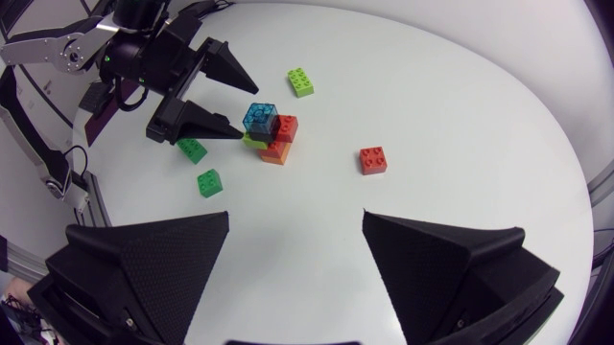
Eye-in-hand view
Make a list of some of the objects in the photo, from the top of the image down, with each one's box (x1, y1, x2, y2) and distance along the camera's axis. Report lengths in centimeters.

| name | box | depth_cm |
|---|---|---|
| lime green toy brick | [288, 68, 314, 98] | 37.2 |
| blue transparent toy brick | [243, 104, 277, 133] | 24.2 |
| orange toy brick | [275, 115, 298, 143] | 27.4 |
| lime green toy brick | [243, 132, 268, 150] | 28.6 |
| green toy brick | [177, 139, 207, 164] | 33.8 |
| red toy brick | [257, 141, 287, 158] | 29.0 |
| orange toy brick | [360, 147, 388, 175] | 27.6 |
| green toy brick | [197, 169, 223, 197] | 29.9 |

